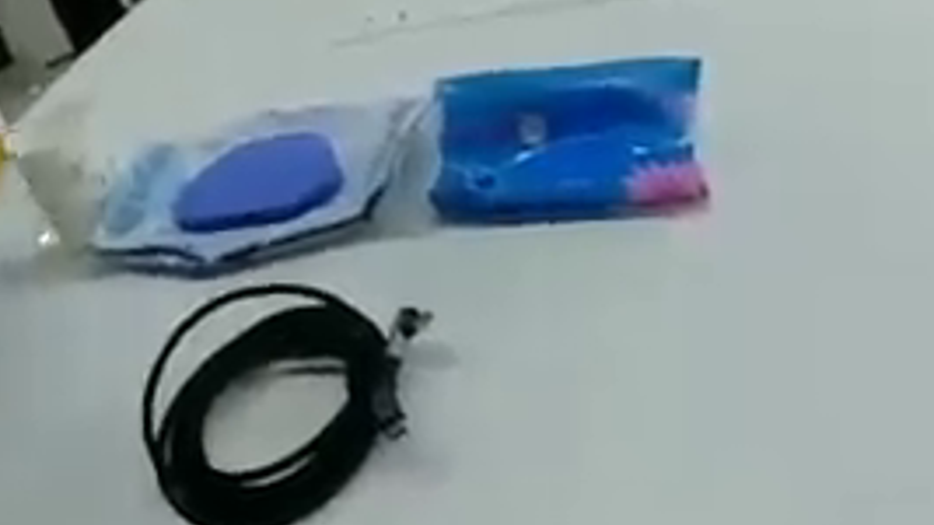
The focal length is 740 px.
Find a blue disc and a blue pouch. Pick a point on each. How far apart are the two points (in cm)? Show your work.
Blue disc: at (285, 176), depth ≈ 40.5 cm
Blue pouch: at (589, 141), depth ≈ 33.8 cm
Difference in the image plane ≈ 15.8 cm
Depth difference = 40.5 - 33.8 = 6.7 cm
Distance = √(difference in the image plane² + depth difference²) = √(15.8² + 6.7²) = 17.2 cm
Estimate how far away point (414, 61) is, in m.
0.50
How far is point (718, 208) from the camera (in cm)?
30.4
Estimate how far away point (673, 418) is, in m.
0.24
